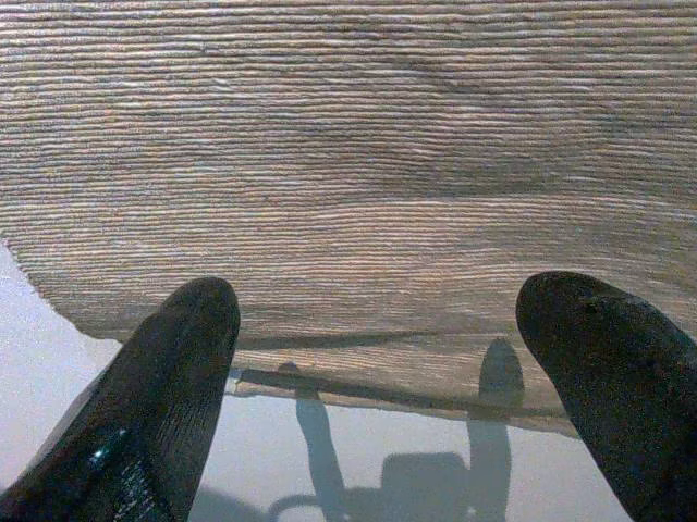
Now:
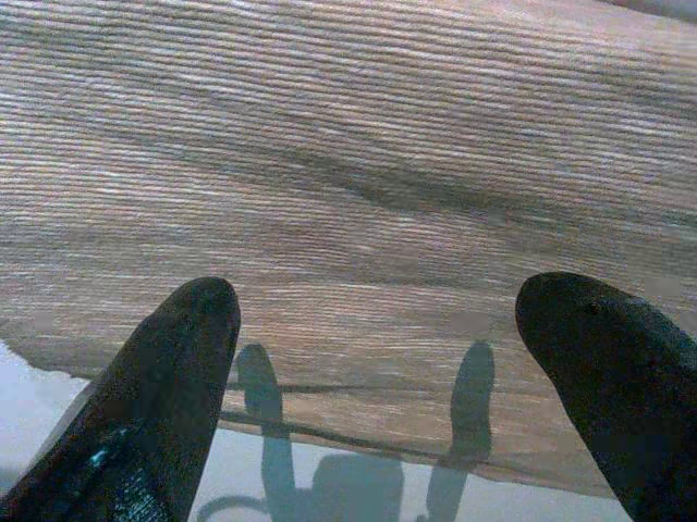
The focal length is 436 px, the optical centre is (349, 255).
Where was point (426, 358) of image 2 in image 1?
[502, 289]
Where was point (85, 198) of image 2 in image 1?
[107, 119]
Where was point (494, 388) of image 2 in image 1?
hidden
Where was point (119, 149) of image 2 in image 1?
[135, 52]
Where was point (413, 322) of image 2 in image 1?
[484, 243]
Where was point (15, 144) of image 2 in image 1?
[27, 60]
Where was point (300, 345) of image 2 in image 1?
[355, 283]
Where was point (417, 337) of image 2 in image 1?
[490, 263]
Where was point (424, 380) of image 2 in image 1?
[500, 318]
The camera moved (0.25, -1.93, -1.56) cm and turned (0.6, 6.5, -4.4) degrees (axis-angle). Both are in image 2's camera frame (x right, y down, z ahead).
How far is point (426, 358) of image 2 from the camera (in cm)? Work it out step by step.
In image 1: (502, 289)
Lens distortion: small
Corrected for the turn = (502, 289) rotated by (-0.6, -6.5, 4.4) degrees = (445, 302)
Shift in y = 302 - 358 = -56 px
Pixels from centre = 302 - 255 = 47 px
Depth = (focal length × move down - pixels from centre × move ahead) / shift = (436 × (-1.93) - 47 × (-1.56)) / (-56) = (-841.48 - (-73.32)) / (-56) = -768.16 / (-56) = 13.7 cm
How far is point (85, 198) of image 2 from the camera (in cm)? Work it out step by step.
In image 1: (107, 119)
Lens distortion: small
Corrected for the turn = (107, 119) rotated by (-0.6, -6.5, 4.4) degrees = (51, 93)
Shift in y = 93 - 198 = -105 px
Pixels from centre = 93 - 255 = -162 px
Depth = (focal length × move down - pixels from centre × move ahead) / shift = (436 × (-1.93) - (-162) × (-1.56)) / (-105) = (-841.48 - 252.72) / (-105) = -1094.2 / (-105) = 10.4 cm
